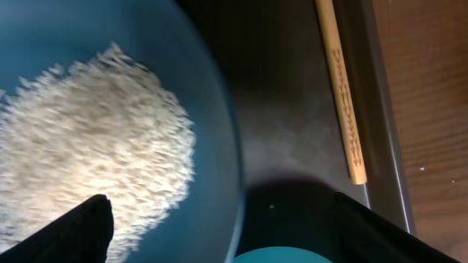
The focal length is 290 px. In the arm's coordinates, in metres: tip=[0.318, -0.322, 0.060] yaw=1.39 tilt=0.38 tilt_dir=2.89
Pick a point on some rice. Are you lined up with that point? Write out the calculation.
Rice: at (89, 136)
Going straight down, the gripper lands at: (210, 168)
Gap right in the image ≈ -0.062 m
Gap up in the image ≈ 0.014 m
Image right, in the arm's axes = (cos(yaw), sin(yaw)) = (cos(1.39), sin(1.39)) = (0.180, 0.984)
Image up, in the arm's axes = (-sin(yaw), cos(yaw)) = (-0.984, 0.180)
Move = gap right * image right + gap up * image up = -0.062 * (0.180, 0.984) + 0.014 * (-0.984, 0.180) = (-0.025, -0.058) m
Goal = tip + move = (0.318, -0.322) + (-0.025, -0.058) = (0.293, -0.380) m
Length of the move = sqrt((-0.025)^2 + (-0.058)^2) = 0.063 m
Lined up (within 0.02 m)? 0.063 >= 0.02, so no
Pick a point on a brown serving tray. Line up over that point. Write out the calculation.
Brown serving tray: at (246, 3)
Going straight down, the gripper lands at: (210, 168)
Gap right in the image ≈ 0.018 m
Gap up in the image ≈ 0.084 m
Image right, in the arm's axes = (cos(yaw), sin(yaw)) = (cos(1.39), sin(1.39)) = (0.180, 0.984)
Image up, in the arm's axes = (-sin(yaw), cos(yaw)) = (-0.984, 0.180)
Move = gap right * image right + gap up * image up = 0.018 * (0.180, 0.984) + 0.084 * (-0.984, 0.180) = (-0.079, 0.033) m
Goal = tip + move = (0.318, -0.322) + (-0.079, 0.033) = (0.239, -0.289) m
Length of the move = sqrt((-0.079)^2 + 0.033^2) = 0.086 m
Lined up to begin with (within 0.02 m)? 0.086 >= 0.02, so no
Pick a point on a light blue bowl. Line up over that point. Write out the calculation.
Light blue bowl: at (32, 4)
Going straight down, the gripper lands at: (210, 168)
Gap right in the image ≈ -0.086 m
Gap up in the image ≈ 0.079 m
Image right, in the arm's axes = (cos(yaw), sin(yaw)) = (cos(1.39), sin(1.39)) = (0.180, 0.984)
Image up, in the arm's axes = (-sin(yaw), cos(yaw)) = (-0.984, 0.180)
Move = gap right * image right + gap up * image up = -0.086 * (0.180, 0.984) + 0.079 * (-0.984, 0.180) = (-0.093, -0.070) m
Goal = tip + move = (0.318, -0.322) + (-0.093, -0.070) = (0.225, -0.392) m
Length of the move = sqrt((-0.093)^2 + (-0.070)^2) = 0.116 m
Lined up to begin with (within 0.02 m)? 0.116 >= 0.02, so no
